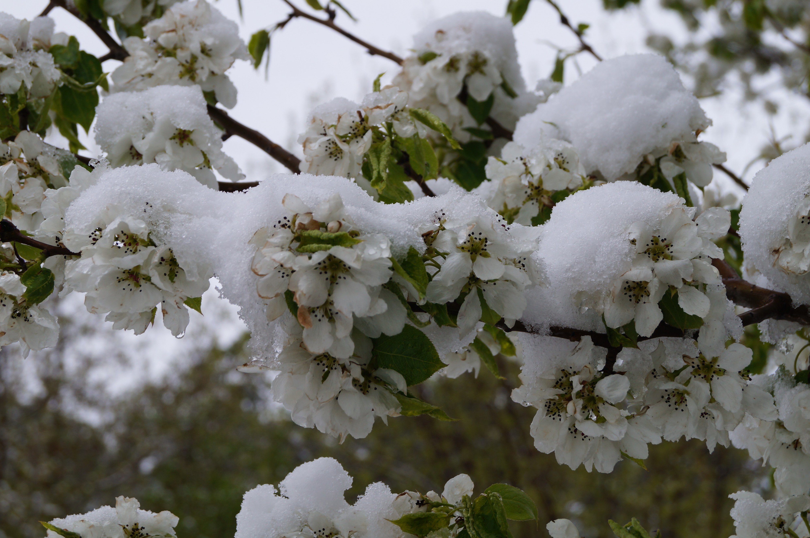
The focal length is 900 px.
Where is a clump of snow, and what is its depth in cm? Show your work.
Position in the image: (618, 114)
Edge pixels: (514, 134), (696, 98)
Size in pixels = sqrt((696 - 514)**2 + (134 - 98)**2) = 186 px
Actual size ~ 10.6 cm
Distance from the camera = focal length * actual size / size in pixels = 900 * 10.6 / 186 = 51.3 cm
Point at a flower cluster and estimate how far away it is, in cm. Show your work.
Position in the image: (467, 73)
Edge pixels: (415, 40), (530, 110)
Size in pixels = sqrt((530 - 415)**2 + (110 - 40)**2) = 135 px
Actual size ~ 8.8 cm
Distance from the camera = focal length * actual size / size in pixels = 900 * 8.8 / 135 = 58.7 cm
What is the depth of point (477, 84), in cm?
58.7
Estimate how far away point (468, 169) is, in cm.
60.8
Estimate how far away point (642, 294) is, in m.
0.37
